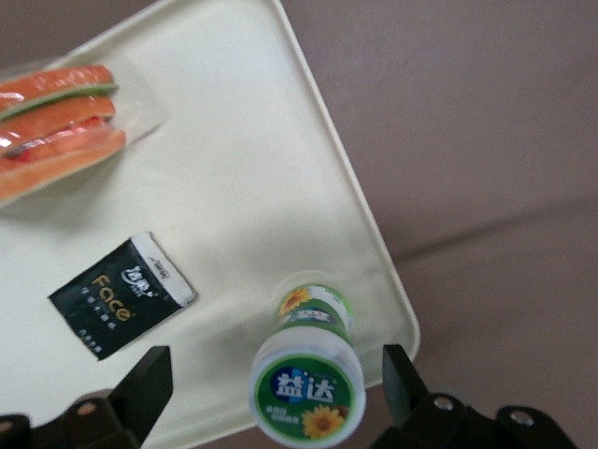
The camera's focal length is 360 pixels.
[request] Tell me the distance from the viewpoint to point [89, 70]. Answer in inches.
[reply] Approximately 8.1 inches.
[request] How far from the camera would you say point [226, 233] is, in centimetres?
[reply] Approximately 23.5 centimetres.
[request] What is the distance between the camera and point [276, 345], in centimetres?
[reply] Approximately 16.2 centimetres.
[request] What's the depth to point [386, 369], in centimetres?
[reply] Approximately 13.2 centimetres.
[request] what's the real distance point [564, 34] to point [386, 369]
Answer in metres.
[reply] Approximately 0.208 metres.
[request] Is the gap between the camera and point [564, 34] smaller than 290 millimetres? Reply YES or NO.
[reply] YES.
